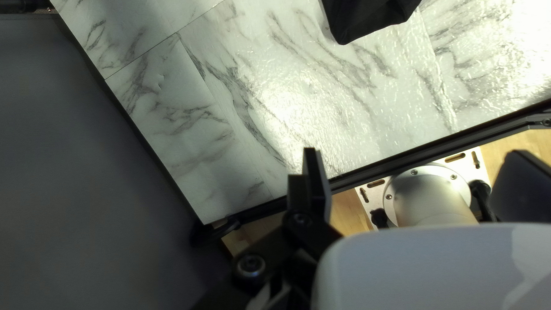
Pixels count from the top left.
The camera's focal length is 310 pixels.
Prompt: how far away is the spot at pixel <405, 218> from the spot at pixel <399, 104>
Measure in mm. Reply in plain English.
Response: Between the spot at pixel <399, 104> and the spot at pixel <405, 218>, the distance is 159 mm.

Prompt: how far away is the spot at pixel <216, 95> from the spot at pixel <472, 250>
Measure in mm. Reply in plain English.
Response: Between the spot at pixel <472, 250> and the spot at pixel <216, 95>, the distance is 456 mm.

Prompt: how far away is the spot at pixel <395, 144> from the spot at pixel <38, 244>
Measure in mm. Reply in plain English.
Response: Between the spot at pixel <38, 244> and the spot at pixel <395, 144>, the distance is 487 mm.

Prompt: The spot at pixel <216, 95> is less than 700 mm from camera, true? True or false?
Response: True

